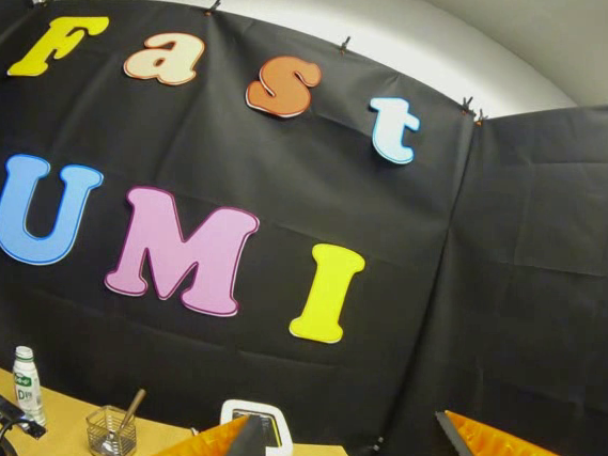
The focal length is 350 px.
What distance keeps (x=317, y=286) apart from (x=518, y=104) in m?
2.22

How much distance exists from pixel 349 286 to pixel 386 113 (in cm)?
70.4

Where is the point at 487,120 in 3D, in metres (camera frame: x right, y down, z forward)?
(0.768, -0.555, 1.270)

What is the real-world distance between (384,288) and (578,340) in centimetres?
61.4

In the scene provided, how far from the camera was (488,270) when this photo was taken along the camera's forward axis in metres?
0.97

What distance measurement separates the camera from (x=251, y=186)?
3.162 feet

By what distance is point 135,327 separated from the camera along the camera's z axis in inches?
31.65

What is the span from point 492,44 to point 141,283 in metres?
2.90

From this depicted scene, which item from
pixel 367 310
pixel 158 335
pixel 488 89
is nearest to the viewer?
pixel 158 335

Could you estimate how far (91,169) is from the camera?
0.83m

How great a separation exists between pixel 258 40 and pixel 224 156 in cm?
55.1

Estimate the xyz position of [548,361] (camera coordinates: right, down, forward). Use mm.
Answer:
(642, 389, 674)

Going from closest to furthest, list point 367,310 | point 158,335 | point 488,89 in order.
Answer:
point 158,335 → point 367,310 → point 488,89

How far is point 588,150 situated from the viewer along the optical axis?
84.2 centimetres

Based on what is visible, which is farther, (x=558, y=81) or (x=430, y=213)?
(x=558, y=81)

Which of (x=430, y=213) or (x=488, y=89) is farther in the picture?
(x=488, y=89)

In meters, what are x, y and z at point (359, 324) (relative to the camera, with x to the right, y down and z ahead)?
(0.165, 0.329, 0.990)

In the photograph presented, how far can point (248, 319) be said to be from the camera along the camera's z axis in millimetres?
893

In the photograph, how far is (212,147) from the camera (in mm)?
950

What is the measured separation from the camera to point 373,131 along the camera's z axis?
44.13 inches

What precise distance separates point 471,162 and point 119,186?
48.65 inches

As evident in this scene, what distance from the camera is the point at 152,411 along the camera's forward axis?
0.76 m
